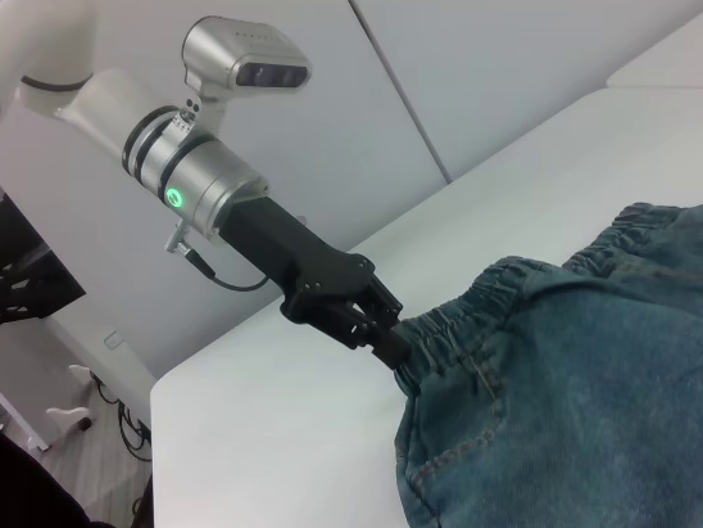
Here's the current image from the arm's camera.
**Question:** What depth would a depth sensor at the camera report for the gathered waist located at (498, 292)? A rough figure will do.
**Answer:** Roughly 508 millimeters.

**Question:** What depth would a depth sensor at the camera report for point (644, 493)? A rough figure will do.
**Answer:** Roughly 336 millimeters.

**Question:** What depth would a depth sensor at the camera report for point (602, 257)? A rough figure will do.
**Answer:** Roughly 515 millimeters.

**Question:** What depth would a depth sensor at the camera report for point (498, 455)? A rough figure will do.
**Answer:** Roughly 404 millimeters.

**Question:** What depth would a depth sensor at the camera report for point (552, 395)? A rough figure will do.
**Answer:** Roughly 419 millimeters.

